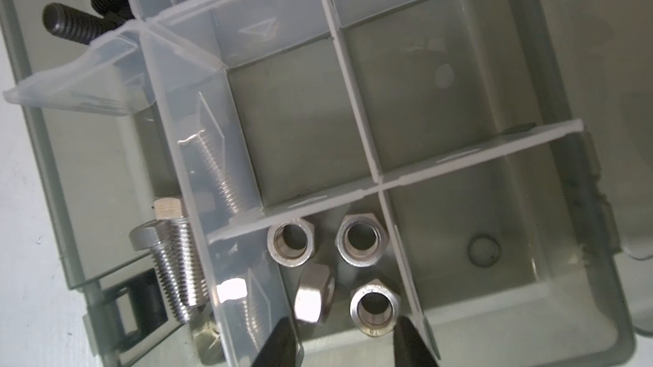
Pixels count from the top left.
Q: If you want to line up with the silver nut at (x=314, y=294), is it a left or a right move? Reply in plain English.
A: It's left for the silver nut at (x=314, y=294).
Q: How much more must the gripper move forward for its fingers to be level with the silver nut at (x=314, y=294)? Reply in plain English.
A: Approx. 3.7 cm.
